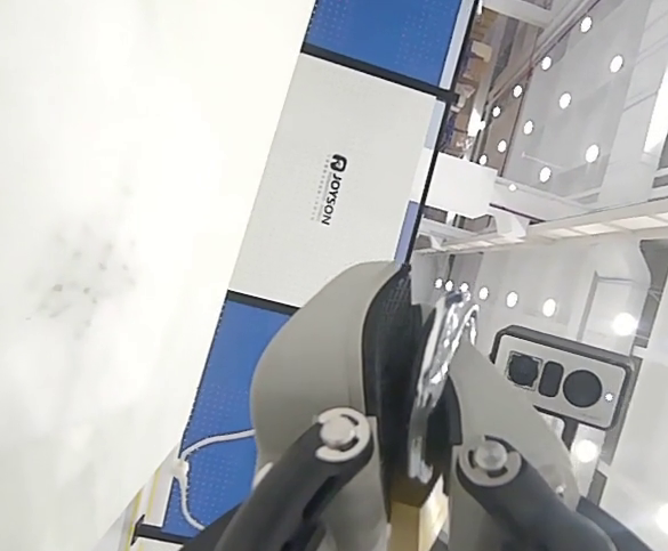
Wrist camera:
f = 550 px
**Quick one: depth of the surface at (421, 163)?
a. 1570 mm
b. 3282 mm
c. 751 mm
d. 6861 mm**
b.

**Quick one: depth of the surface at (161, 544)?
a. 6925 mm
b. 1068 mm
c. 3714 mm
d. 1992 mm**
c.

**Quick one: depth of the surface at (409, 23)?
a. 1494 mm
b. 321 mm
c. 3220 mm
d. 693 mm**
c.

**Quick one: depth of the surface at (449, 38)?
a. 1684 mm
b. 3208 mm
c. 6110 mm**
b.

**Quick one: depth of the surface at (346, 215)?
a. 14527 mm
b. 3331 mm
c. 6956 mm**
b.

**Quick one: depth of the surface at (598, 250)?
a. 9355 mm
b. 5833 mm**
a.

